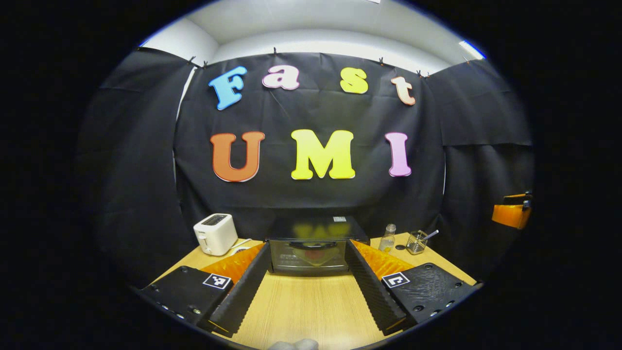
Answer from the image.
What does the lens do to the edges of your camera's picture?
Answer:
The fisheye lens leaves a dark, black border around a round, curved view.
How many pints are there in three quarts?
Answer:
There are six pints in three quarts.
What depth would a depth sensor at the camera report for point column 202, row 205 in inches? Digits only.
Answer:
27.4
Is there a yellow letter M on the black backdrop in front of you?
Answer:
Yes, there is.
Is point column 190, row 102 farther from the camera than the closed oven at column 309, row 250, or is it the other way around?
Answer:
point column 190, row 102
which one closer to camera, point column 287, row 189 or point column 395, row 276?
Answer:
point column 395, row 276
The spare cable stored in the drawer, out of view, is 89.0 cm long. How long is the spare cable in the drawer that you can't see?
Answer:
89.0 cm
Can you measure the closed oven at column 309, row 250 to point column 287, row 189 in inches? Digits only.
Answer:
16.2
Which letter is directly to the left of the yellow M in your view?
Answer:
The orange-red U
